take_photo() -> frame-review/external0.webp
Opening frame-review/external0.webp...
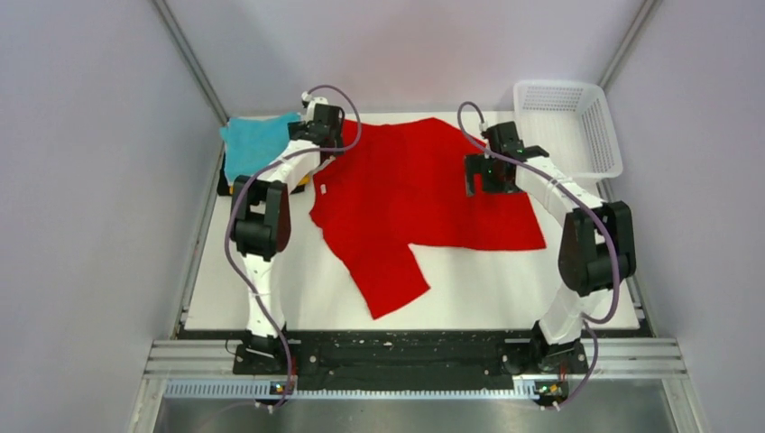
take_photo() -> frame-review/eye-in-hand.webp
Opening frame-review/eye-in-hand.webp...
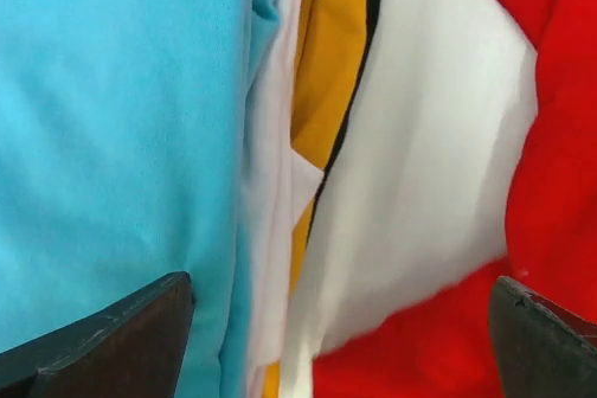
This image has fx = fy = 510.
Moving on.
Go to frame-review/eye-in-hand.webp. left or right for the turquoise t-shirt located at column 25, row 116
left

